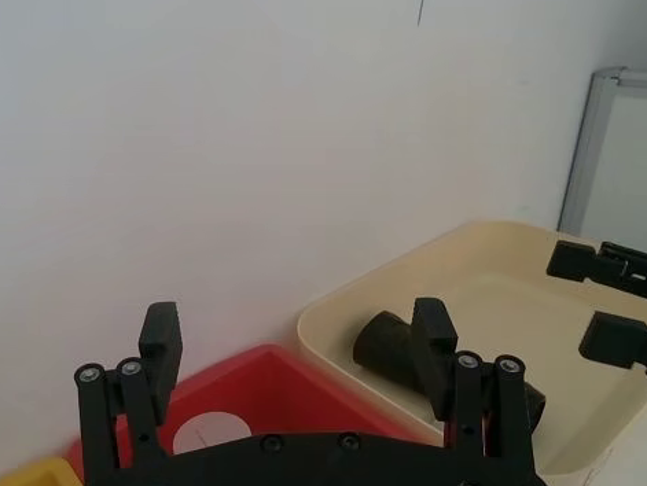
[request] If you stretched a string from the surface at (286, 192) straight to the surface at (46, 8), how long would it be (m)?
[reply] approximately 0.210 meters
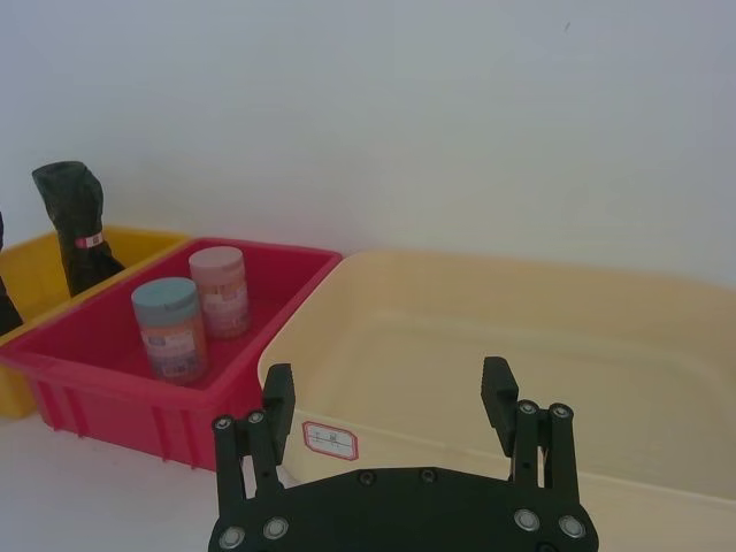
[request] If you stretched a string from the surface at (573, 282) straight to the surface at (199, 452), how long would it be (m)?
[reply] approximately 0.337 meters
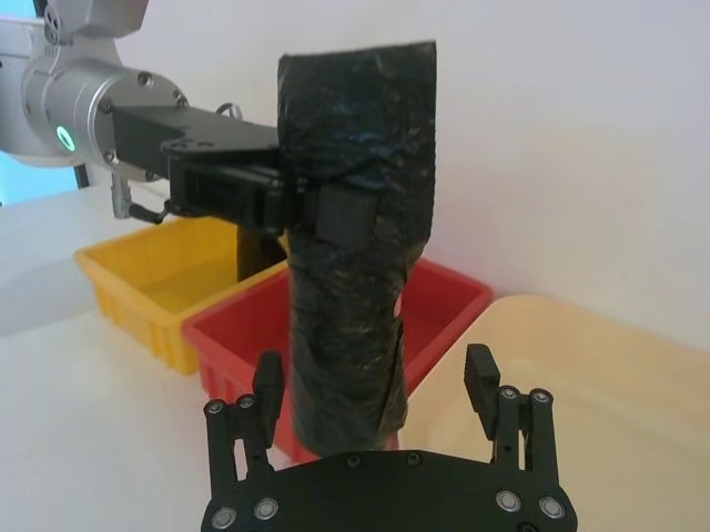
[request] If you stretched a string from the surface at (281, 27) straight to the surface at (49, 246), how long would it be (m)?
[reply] approximately 0.418 meters
